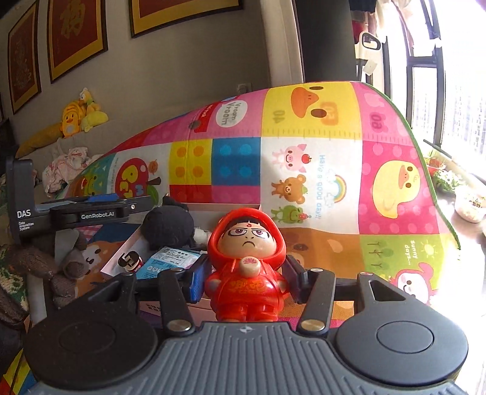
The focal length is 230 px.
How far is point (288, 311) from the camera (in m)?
0.263
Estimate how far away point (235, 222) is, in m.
0.134
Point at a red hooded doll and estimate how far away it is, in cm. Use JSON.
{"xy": [245, 288], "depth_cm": 9.6}
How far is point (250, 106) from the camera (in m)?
0.452
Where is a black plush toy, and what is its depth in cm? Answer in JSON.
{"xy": [167, 225], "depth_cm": 34.0}
